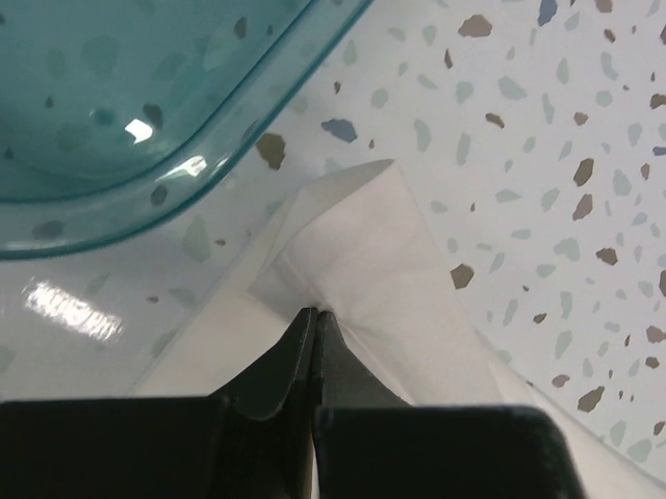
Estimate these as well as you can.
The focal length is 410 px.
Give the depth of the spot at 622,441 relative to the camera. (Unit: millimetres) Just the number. 290
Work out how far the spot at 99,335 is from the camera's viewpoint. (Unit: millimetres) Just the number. 189
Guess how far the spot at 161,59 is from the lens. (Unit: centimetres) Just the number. 18.7
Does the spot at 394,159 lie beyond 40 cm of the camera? Nope
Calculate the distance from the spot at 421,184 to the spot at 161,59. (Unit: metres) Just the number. 0.146
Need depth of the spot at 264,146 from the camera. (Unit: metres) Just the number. 0.204
